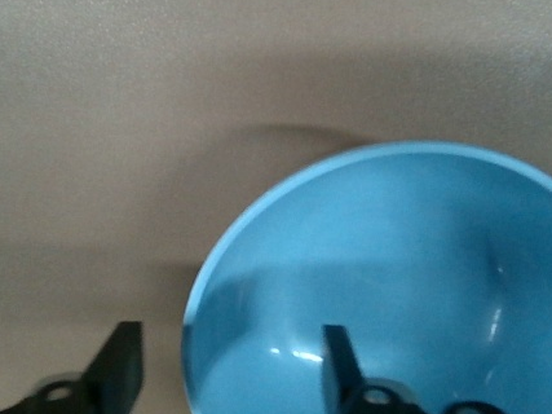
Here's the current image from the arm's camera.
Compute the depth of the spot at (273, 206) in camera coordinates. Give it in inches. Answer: approximately 7.1in
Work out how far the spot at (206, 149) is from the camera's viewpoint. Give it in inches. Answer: approximately 7.5in
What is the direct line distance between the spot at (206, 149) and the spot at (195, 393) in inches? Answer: approximately 3.4in
